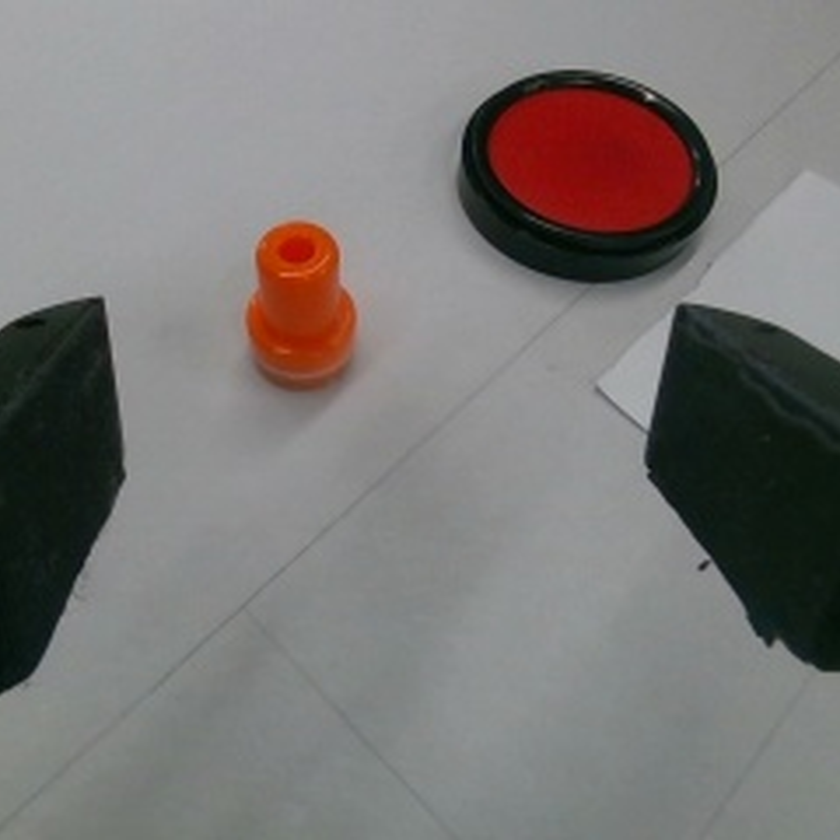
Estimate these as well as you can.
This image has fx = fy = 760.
1. Jaw opening for the red disc?
(A) 2.1in (B) 4.4in
A
2. Of the orange knob and the red disc, which one is farther from the camera?
(A) the orange knob (B) the red disc
B
